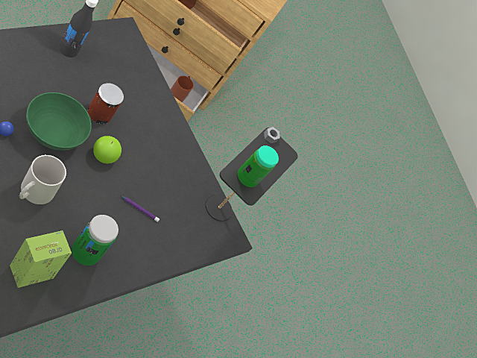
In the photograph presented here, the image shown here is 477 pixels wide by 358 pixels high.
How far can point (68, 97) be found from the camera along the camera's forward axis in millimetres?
2194

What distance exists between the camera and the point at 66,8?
3.26 meters

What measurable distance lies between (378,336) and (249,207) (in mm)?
741

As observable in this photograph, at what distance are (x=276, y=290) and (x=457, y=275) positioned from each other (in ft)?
3.27

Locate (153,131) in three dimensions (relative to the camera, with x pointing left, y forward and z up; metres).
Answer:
(0.256, 2.358, 0.143)

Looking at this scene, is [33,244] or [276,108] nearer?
[33,244]

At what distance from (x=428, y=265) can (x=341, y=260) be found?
48.1 centimetres

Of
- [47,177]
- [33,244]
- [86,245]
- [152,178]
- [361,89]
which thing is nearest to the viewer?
[33,244]

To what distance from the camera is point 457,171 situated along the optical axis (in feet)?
12.96

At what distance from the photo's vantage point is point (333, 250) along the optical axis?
129.49 inches

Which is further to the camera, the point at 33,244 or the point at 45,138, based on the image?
the point at 45,138

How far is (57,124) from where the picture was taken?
7.222 ft

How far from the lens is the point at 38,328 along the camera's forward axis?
99.29 inches

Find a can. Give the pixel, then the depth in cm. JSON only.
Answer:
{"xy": [105, 103], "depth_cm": 219.4}

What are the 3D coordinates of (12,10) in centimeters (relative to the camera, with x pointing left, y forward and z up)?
(90.5, 311.9, 67.6)

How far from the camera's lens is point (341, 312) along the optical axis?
123.79 inches

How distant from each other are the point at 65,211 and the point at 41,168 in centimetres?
12.9

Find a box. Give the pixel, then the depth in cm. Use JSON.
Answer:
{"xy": [40, 258], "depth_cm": 180.9}

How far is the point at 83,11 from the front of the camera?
221.4cm
